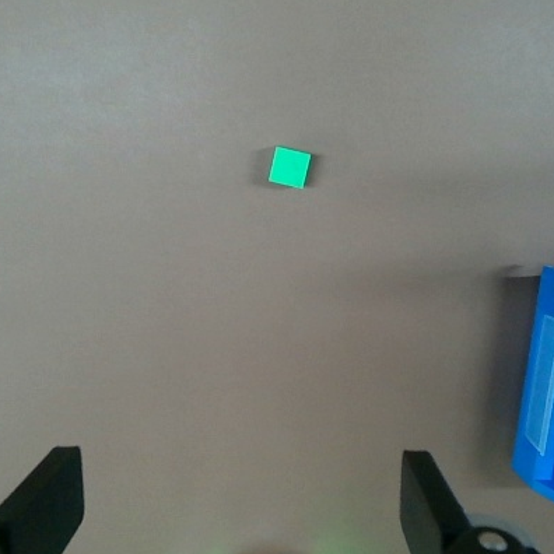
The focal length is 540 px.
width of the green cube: 3.5 cm
